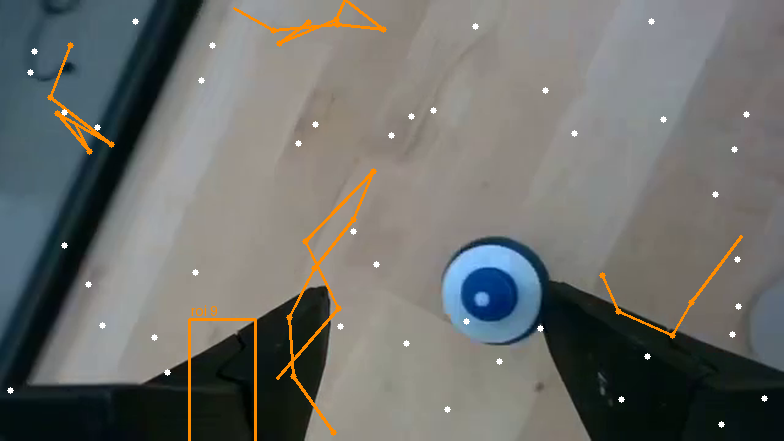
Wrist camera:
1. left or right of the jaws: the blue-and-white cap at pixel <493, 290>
right
